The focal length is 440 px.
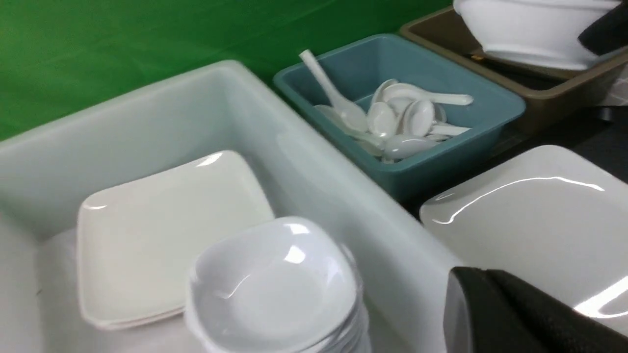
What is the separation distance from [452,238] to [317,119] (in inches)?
9.06

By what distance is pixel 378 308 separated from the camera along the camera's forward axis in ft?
1.513

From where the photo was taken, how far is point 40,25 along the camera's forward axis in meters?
0.522

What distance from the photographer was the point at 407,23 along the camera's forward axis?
768 mm

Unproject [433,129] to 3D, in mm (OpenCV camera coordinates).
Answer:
(170, -77, 642)

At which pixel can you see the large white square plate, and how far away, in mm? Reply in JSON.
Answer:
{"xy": [529, 215], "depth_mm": 521}

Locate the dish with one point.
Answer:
(529, 29)

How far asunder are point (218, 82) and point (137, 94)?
10.7cm

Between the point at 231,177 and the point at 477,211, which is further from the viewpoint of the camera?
the point at 231,177

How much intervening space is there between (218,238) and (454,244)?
11.17 inches

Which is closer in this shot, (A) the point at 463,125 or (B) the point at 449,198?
(B) the point at 449,198

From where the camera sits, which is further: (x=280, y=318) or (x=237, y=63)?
(x=237, y=63)

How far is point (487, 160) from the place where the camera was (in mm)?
596

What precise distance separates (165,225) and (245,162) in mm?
136

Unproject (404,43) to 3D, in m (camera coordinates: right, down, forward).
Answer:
(0.143, -0.225, 0.719)

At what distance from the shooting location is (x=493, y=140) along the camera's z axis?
1.850 feet

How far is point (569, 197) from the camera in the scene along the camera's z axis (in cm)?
53.2

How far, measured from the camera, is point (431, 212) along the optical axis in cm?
54.5

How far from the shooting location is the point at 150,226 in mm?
590
